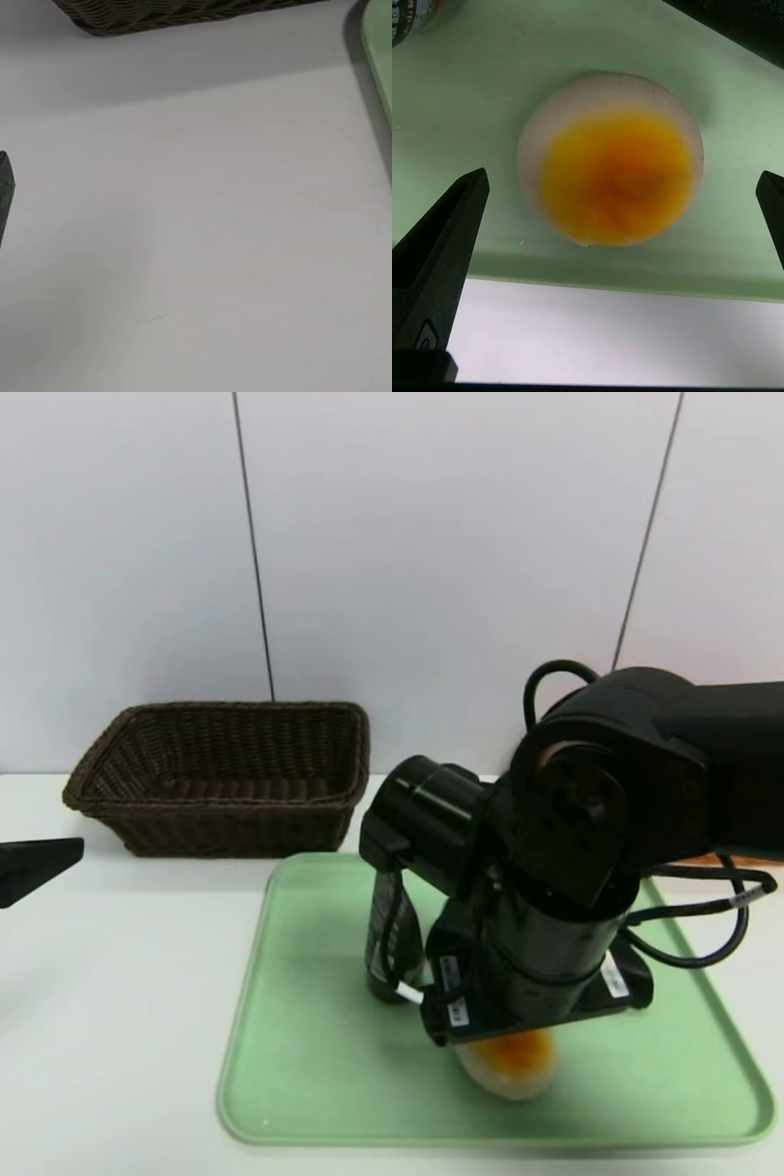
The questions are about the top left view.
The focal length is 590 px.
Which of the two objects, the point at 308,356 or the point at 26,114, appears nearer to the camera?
the point at 308,356

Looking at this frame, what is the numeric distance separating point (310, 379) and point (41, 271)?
0.153 meters

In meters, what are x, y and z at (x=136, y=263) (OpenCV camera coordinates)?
(-0.033, 0.037, 0.319)

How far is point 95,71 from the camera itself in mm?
363

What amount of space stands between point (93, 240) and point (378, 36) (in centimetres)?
21.2

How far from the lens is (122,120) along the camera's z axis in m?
0.350

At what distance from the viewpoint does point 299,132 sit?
13.52 inches

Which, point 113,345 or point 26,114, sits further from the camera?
point 26,114

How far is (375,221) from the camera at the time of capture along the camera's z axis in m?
0.323

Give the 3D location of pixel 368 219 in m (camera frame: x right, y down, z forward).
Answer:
(0.095, 0.013, 0.324)

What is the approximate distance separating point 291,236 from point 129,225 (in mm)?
90

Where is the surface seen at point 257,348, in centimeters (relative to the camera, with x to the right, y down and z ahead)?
(3.2, 7.8, 30.1)

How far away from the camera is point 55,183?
33.7 centimetres

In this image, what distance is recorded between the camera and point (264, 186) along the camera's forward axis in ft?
1.090

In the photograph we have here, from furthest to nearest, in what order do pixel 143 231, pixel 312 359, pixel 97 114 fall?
pixel 97 114
pixel 143 231
pixel 312 359

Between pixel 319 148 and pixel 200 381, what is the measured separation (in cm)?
14.6

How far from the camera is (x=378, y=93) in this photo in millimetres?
351

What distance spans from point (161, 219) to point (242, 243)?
47mm

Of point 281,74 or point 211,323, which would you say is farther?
point 281,74

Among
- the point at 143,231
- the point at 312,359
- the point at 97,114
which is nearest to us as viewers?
the point at 312,359

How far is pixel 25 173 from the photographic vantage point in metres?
0.340

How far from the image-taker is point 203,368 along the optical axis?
0.979ft

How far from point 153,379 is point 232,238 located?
0.279 feet
